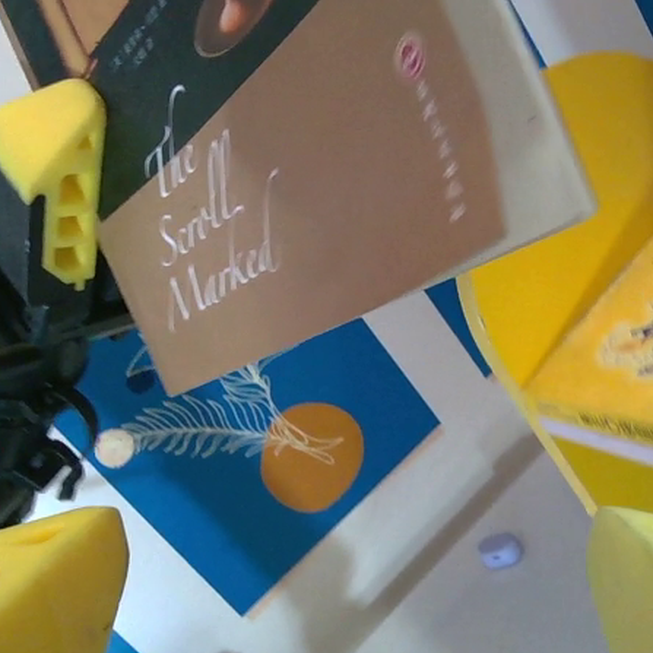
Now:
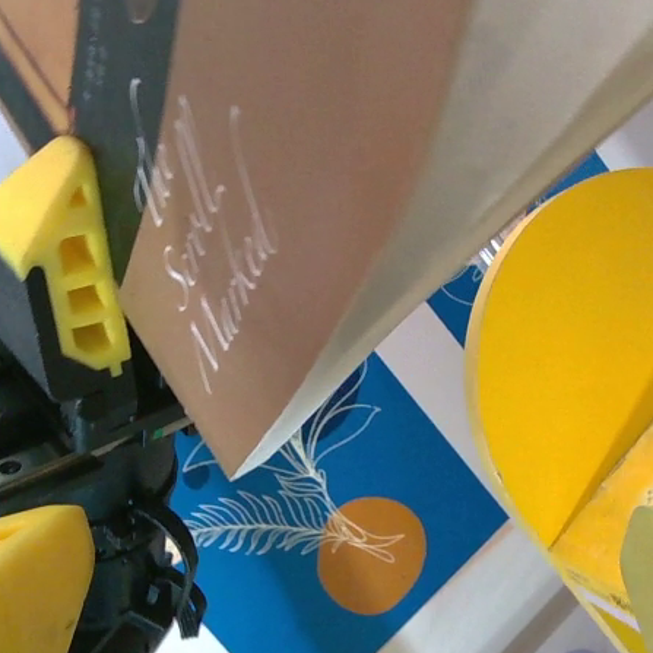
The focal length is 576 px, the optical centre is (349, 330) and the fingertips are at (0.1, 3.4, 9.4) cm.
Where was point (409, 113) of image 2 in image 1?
out of view
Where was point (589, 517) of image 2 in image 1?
[557, 361]
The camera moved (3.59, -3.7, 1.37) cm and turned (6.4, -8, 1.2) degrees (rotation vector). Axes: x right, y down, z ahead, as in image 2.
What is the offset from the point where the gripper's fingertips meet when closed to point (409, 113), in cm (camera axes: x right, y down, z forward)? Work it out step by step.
Match in image 1: out of view, so can't triangulate
Depth by eye ~ 8.2 cm
Right of the camera = (x - centre x) * depth / focal length = (409 - 349) * 8.2 / 576 = 0.9 cm
Down from the camera = (y - centre y) * depth / focal length = (113 - 330) * 8.2 / 576 = -3.1 cm
Offset = (right, down, depth) - fingertips = (0.9, -3.1, 8.2) - (0.1, 3.4, 9.4) = (0.8, -6.5, -1.2) cm
Between the fingers? no
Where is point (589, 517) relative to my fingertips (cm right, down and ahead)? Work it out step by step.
Match in image 1: (557, 361)
Lens distortion: small
Without the rotation = (557, 361) rotated by (-6.4, 8, -1.2) degrees = (658, 425)
Disparity in y = 425 - 517 = -92 px
Pixels from centre = 425 - 330 = 95 px
Depth = (focal length * move down - pixels from centre * move ahead) / disparity = (576 * (-3.7) - 95 * 1.37) / (-92) = (-2131.2 - 130.15) / (-92) = -2261.35 / (-92) = 24.6 cm
Right of the camera ~ 10.4 cm
Down from the camera ~ 8.1 cm
Offset = (right, down, depth) - fingertips = (10.4, 8.1, 24.6) - (0.1, 3.4, 9.4) = (10.3, 4.7, 15.2) cm
Between the fingers? no
